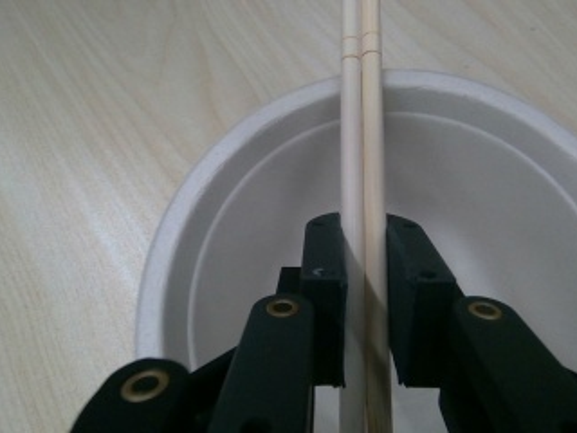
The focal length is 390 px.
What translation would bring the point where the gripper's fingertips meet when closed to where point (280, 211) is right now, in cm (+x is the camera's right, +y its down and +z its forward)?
(-2.0, -0.8, 1.6)

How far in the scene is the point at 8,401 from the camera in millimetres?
133

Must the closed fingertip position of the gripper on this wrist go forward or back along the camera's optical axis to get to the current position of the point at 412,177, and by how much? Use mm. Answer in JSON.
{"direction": "forward", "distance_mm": 19}

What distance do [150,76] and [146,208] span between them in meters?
0.06

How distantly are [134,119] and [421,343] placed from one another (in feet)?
0.46

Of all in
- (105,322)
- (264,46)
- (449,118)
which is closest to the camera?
(449,118)

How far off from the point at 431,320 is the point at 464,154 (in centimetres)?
6.9

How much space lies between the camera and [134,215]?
5.88 inches

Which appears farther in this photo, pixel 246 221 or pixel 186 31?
pixel 186 31

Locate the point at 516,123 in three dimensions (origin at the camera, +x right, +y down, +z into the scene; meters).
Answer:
(0.065, -0.026, 0.106)

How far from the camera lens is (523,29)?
0.17m

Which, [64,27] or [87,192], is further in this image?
[64,27]

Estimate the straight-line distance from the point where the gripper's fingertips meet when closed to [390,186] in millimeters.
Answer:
33

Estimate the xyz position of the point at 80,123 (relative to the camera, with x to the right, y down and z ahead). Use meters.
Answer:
(-0.082, -0.037, 0.162)

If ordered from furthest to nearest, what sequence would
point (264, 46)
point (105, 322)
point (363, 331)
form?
1. point (264, 46)
2. point (105, 322)
3. point (363, 331)

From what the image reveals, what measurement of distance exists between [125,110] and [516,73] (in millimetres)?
165

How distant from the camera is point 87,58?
171 millimetres

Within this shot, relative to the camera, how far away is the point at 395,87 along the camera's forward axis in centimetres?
11.0

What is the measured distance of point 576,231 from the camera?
105 millimetres

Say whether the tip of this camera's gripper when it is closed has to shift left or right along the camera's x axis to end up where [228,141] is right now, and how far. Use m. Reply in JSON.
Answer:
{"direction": "left", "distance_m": 0.034}

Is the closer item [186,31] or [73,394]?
[73,394]

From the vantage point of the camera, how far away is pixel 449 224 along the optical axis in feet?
0.45

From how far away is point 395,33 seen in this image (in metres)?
0.17

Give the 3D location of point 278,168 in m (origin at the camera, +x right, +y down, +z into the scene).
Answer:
(-0.003, -0.014, 0.118)

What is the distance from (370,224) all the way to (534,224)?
68 millimetres

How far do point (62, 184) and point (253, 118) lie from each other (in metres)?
0.09

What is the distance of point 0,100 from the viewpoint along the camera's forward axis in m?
0.17
